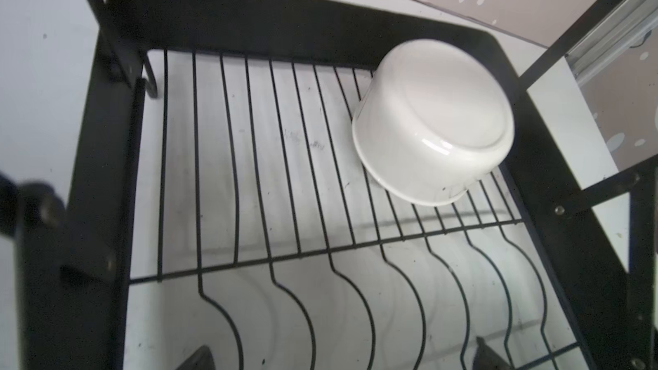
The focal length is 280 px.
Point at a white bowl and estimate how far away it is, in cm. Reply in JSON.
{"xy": [433, 126], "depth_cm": 17.0}
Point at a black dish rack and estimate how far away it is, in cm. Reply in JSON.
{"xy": [163, 11], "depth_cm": 18.9}
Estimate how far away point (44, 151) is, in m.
0.166
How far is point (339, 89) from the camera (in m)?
0.245
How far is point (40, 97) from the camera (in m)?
0.178
